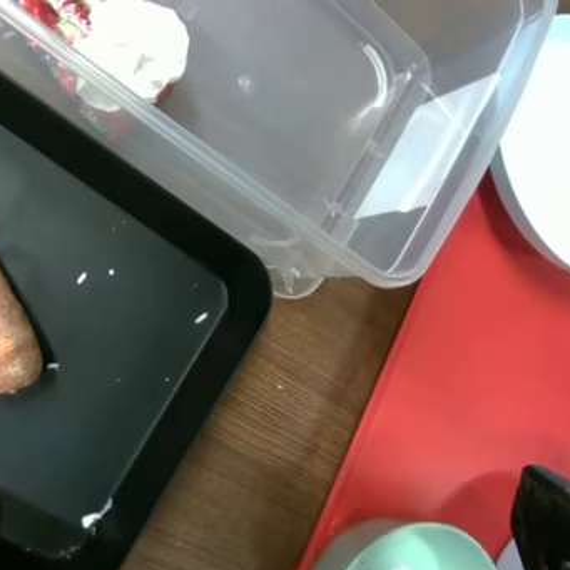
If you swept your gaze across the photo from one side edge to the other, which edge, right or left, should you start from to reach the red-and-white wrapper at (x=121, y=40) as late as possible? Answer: Right
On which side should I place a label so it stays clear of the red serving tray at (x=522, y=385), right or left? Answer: Left
